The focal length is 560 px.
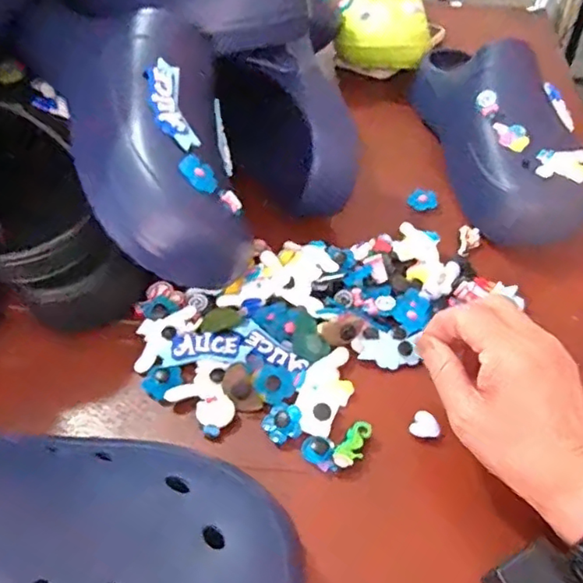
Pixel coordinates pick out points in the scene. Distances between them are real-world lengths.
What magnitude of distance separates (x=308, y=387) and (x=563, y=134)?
0.316 meters

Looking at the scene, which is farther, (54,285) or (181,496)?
(54,285)

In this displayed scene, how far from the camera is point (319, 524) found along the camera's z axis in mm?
295

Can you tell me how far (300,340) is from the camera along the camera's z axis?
14.86 inches

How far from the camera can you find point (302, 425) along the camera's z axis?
0.340m

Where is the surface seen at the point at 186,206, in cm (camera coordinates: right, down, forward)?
(-6.2, -5.0, 34.8)

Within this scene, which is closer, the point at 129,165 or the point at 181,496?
the point at 181,496

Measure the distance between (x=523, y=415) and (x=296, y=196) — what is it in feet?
0.845

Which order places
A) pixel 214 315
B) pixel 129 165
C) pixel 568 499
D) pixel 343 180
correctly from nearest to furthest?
pixel 568 499 → pixel 129 165 → pixel 214 315 → pixel 343 180

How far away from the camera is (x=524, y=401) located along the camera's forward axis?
10.56 inches

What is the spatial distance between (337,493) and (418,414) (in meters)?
0.074

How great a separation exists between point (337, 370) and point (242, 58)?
25.1 centimetres

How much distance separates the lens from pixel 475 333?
29.7 centimetres

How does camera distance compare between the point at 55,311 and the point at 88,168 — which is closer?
the point at 88,168

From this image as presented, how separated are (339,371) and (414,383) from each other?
1.98 inches

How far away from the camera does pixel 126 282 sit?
422 mm

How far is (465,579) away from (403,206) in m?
0.331

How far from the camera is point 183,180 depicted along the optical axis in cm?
35.2

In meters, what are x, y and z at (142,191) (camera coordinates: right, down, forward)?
(-0.089, -0.059, 0.350)

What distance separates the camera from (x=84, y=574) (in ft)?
0.714

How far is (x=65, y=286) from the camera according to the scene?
0.413 metres

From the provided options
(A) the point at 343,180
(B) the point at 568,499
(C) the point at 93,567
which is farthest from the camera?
(A) the point at 343,180

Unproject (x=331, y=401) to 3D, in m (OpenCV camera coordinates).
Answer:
(0.026, 0.070, 0.350)
